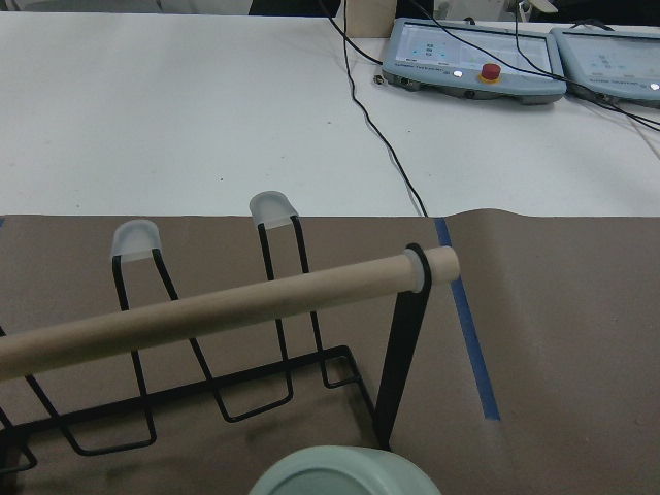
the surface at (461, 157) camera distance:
693 millimeters
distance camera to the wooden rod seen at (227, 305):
164 millimeters
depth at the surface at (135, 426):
310 millimeters
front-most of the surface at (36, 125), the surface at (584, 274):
the surface at (584, 274)
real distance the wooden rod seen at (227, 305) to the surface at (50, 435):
223 millimeters
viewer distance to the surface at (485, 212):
452 millimeters
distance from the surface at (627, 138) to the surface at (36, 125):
897 millimeters
